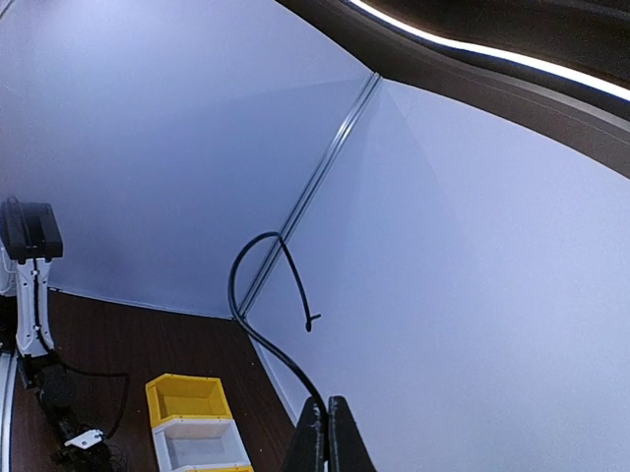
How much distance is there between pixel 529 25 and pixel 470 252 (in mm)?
2292

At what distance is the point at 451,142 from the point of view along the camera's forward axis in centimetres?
71.2

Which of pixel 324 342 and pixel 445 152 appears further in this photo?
pixel 324 342

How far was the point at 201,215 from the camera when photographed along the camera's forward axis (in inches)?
36.10

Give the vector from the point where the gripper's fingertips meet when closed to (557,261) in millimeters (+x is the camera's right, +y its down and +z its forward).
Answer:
(421, -6, 397)

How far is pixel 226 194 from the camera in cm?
92.3

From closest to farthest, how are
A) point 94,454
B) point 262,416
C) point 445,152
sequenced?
point 94,454
point 445,152
point 262,416

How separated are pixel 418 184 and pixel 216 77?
0.557 m

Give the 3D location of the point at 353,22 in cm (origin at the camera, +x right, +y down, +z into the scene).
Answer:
(34.9, -216.3, 293.0)

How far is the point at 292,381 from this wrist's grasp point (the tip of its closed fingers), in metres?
0.905

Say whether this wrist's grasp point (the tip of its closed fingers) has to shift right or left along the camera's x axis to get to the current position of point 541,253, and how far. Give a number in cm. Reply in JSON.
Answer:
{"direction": "right", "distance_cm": 40.2}

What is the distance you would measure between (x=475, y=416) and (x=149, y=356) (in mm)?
783

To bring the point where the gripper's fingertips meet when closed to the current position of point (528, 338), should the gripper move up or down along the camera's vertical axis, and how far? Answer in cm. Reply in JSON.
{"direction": "down", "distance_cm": 13.3}

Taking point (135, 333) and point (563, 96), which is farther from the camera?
point (563, 96)

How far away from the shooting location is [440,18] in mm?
2475

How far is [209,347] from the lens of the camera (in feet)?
3.042

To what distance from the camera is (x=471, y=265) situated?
2.034 feet

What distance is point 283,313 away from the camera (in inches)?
40.12

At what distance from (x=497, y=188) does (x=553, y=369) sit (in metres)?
0.367

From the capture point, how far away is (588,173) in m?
0.468

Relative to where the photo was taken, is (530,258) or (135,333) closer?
(530,258)

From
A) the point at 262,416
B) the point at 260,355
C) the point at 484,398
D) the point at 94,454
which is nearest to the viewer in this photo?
the point at 94,454

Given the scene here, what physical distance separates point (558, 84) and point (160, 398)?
2.704 metres

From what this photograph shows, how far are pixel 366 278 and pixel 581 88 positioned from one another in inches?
80.70

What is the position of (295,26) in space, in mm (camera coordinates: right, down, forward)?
(-62, -540, 751)

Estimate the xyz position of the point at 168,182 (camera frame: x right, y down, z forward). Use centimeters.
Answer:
(-39.9, -13.7, 81.7)

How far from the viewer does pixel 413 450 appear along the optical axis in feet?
1.943
